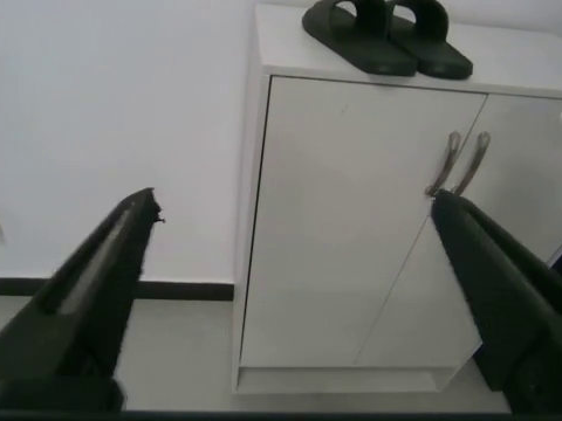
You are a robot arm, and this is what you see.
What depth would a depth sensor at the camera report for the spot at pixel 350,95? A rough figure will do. roughly 43 cm
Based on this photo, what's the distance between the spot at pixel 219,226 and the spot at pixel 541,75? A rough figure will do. roughly 66 cm
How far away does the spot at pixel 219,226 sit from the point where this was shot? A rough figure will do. roughly 90 cm
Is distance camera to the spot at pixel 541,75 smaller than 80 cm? yes
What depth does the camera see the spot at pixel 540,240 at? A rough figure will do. roughly 62 cm
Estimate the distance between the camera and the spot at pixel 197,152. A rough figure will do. roughly 77 cm
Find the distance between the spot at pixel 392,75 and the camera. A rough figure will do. roughly 42 cm
